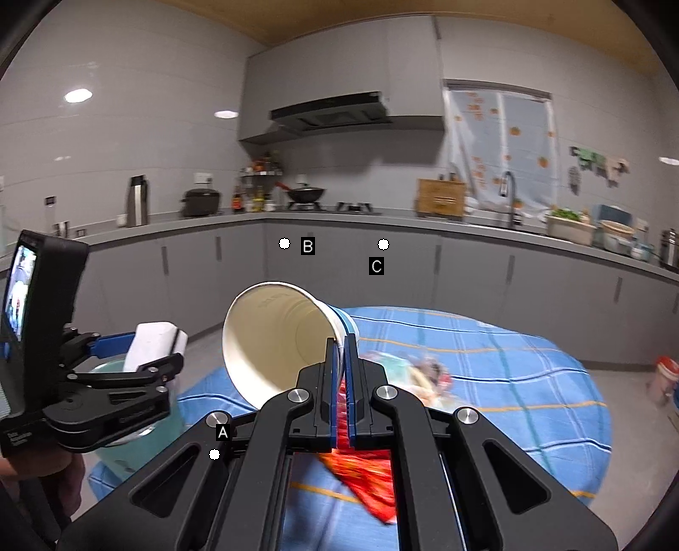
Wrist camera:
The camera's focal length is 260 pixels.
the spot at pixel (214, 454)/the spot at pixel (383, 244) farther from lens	the spot at pixel (383, 244)
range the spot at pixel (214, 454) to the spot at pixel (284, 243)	1.87 m
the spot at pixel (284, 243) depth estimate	1.86 m
